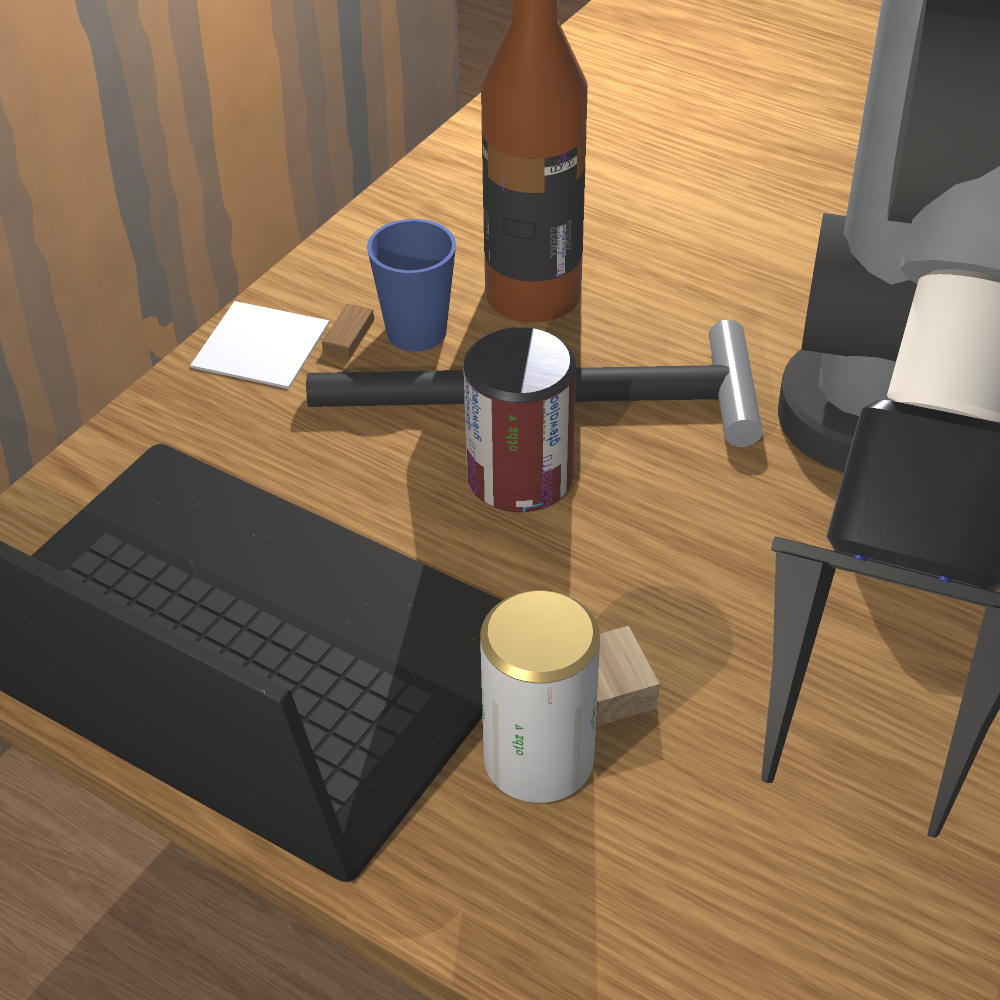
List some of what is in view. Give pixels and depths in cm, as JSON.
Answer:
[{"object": "can", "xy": [519, 418], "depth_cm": 108.9}]

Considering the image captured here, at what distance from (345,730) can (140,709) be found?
5.63 inches

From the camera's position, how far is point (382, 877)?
3.136ft

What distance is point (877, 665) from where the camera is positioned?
1060 millimetres

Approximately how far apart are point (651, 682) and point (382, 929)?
0.221 m

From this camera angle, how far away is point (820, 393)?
118.7 centimetres

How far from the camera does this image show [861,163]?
3.484 feet

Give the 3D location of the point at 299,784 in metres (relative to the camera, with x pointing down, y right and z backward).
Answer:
(0.146, -0.103, -0.862)

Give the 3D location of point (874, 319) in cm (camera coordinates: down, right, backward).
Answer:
(-11.8, 24.5, -109.7)

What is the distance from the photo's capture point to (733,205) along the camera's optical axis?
4.607ft

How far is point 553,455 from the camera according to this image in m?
1.123

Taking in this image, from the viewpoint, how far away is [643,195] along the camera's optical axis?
1416 mm

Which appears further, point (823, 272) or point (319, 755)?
point (823, 272)

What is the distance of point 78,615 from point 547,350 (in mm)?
387

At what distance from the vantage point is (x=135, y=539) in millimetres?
1126

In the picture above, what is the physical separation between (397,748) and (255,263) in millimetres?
985

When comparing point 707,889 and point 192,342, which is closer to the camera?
point 707,889
